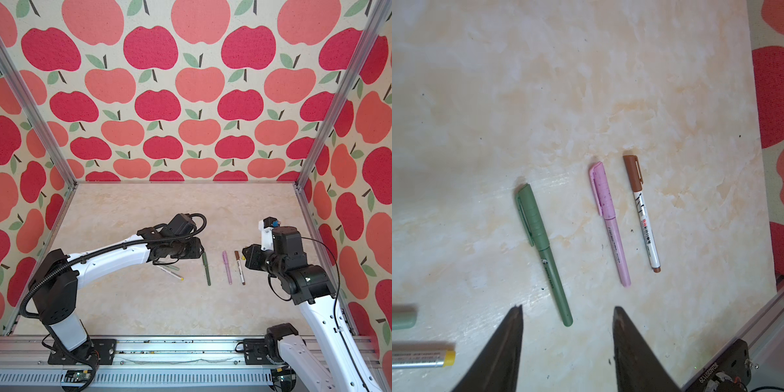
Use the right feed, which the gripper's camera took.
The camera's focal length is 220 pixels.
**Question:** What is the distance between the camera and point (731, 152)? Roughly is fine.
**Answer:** 0.39 m

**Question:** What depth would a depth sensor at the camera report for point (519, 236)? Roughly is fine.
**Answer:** 0.20 m

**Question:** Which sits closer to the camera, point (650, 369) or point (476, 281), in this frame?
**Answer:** point (650, 369)

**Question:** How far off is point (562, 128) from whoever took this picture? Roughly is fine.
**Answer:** 0.22 m

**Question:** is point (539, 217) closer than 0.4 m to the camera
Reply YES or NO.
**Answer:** YES

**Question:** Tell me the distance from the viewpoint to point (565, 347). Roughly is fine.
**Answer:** 0.23 m

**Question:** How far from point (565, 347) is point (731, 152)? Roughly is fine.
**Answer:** 0.37 m

